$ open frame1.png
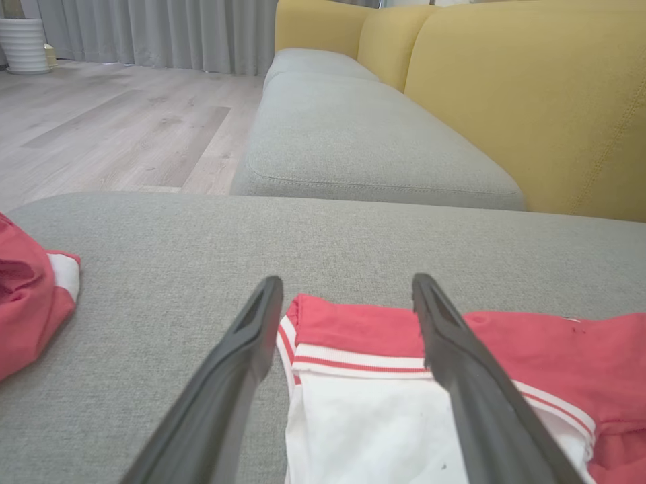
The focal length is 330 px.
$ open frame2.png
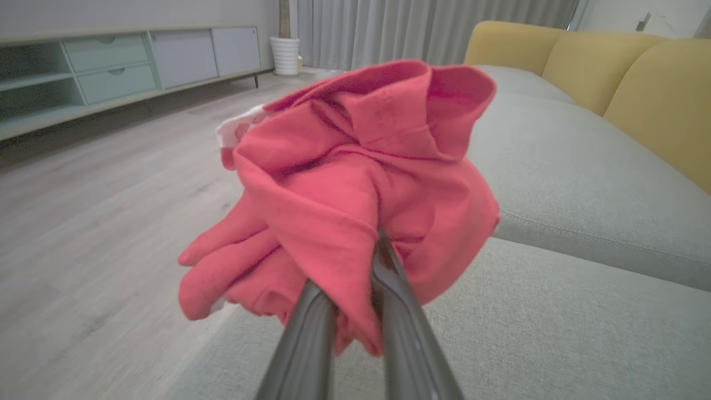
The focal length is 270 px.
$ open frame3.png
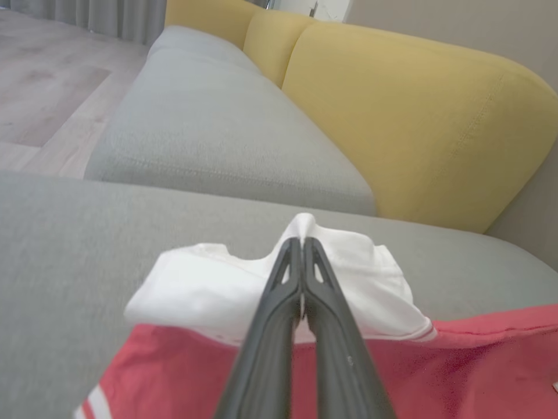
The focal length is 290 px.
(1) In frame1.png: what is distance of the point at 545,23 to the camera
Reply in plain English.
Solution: The distance from the camera to the point at 545,23 comes out to 0.67 m.
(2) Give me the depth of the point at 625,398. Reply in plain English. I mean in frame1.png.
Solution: Relative to the camera, the point at 625,398 sits at a depth of 0.16 m.
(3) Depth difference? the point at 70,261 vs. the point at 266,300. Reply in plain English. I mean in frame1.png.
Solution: The point at 70,261 is farther from the camera than the point at 266,300 by 0.16 m.
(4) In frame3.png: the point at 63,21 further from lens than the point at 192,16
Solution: yes
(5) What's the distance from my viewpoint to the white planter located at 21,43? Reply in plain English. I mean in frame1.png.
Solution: Relative to the camera, the white planter located at 21,43 sits at a depth of 2.49 m.
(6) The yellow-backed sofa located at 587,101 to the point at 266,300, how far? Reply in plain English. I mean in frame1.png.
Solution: The segment joining the yellow-backed sofa located at 587,101 and the point at 266,300 has a length of 0.71 m.
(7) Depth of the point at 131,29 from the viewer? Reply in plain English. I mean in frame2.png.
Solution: The point at 131,29 is at a depth of 1.37 m.
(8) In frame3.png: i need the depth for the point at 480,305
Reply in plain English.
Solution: The point at 480,305 lies at roughly 0.30 m from the camera.
